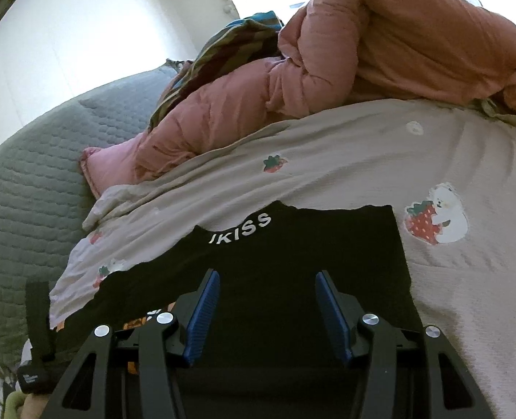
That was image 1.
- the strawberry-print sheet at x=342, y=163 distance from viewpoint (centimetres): 32.8
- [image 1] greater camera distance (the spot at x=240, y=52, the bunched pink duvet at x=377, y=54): spot at x=240, y=52
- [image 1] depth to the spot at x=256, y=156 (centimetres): 46.3
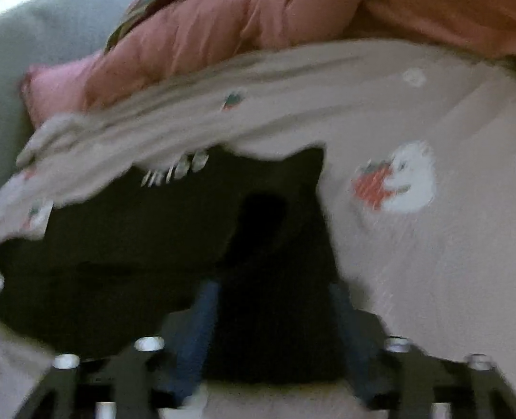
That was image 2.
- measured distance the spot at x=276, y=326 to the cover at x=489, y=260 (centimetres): 15.7
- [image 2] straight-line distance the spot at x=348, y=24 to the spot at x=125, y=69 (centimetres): 46.6
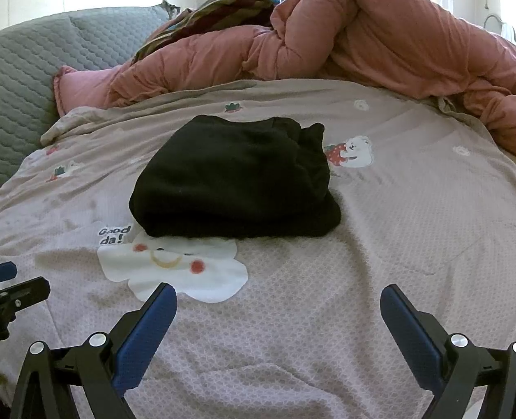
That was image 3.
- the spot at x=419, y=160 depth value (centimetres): 30.8
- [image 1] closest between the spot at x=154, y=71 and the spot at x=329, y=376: spot at x=329, y=376
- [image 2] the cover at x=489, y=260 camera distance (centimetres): 15.7
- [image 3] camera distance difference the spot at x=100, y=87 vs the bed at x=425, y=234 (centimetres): 50.5
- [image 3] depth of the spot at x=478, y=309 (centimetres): 12.4
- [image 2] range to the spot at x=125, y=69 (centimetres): 53.4
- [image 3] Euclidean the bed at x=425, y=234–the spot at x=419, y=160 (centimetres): 16.7
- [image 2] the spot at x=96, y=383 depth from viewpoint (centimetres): 6.0
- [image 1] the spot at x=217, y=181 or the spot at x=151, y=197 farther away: spot at x=151, y=197
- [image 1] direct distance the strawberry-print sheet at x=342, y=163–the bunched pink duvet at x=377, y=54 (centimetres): 31.8
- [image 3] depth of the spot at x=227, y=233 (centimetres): 22.7
